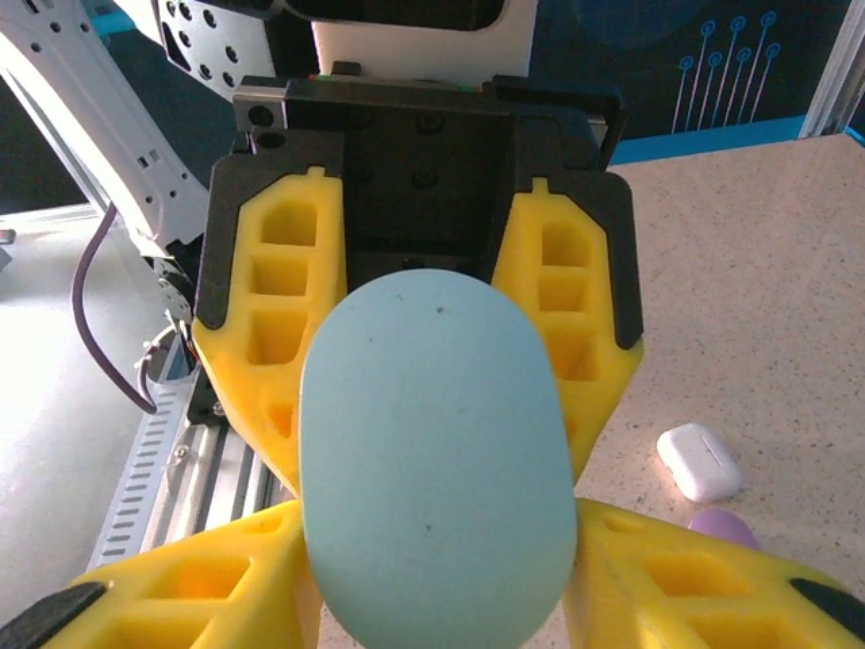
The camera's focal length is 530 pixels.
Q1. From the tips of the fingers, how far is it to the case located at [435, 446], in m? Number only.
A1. 0.024

